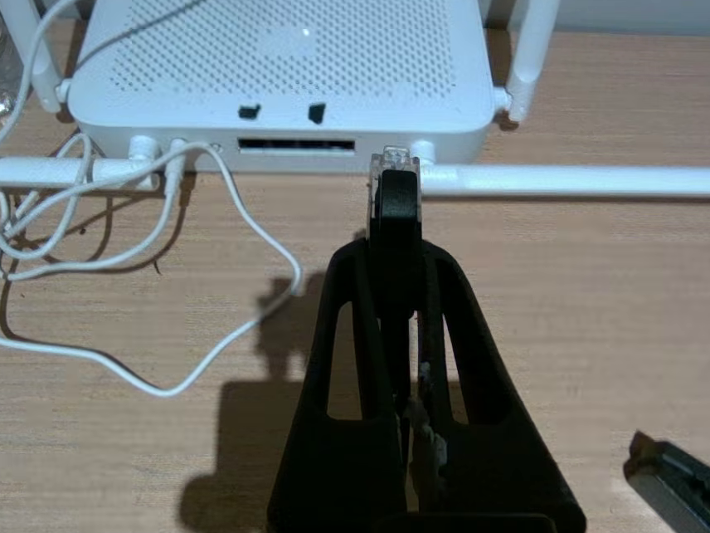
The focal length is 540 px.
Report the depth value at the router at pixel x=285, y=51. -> Roughly 26.3cm from the viewpoint.
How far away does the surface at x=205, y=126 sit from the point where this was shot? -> The camera is 24.5cm from the surface at x=205, y=126.
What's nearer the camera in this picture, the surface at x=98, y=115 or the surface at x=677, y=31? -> Should be the surface at x=98, y=115.
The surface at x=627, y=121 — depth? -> I'd estimate 33.1cm.
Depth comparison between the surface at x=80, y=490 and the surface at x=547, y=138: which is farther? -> the surface at x=547, y=138
